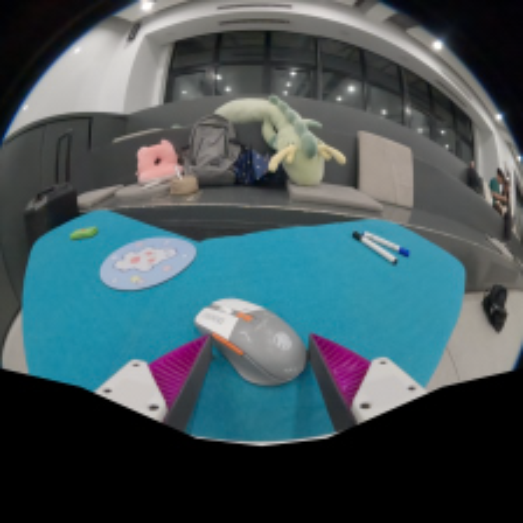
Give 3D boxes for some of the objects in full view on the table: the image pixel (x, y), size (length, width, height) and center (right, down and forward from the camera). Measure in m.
gray computer mouse: [260, 344], [0.111, 0.056, 0.042], [-0.011, 0.078, 0.187] m

